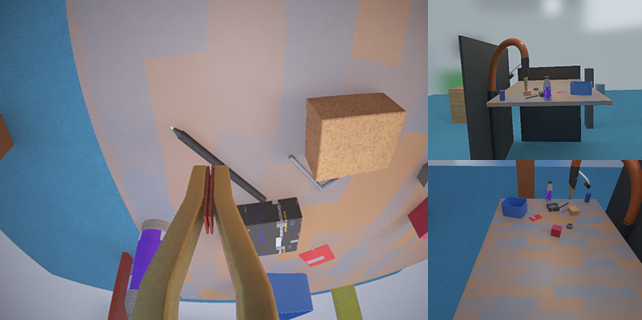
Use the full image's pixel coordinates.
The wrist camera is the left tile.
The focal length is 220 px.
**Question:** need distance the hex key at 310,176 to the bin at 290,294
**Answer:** 293 mm

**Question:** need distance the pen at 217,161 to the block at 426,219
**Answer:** 353 mm

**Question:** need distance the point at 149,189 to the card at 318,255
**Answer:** 307 mm

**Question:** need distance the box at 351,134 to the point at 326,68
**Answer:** 52 mm

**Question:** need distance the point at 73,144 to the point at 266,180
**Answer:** 1495 mm

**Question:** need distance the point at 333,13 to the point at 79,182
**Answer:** 1875 mm

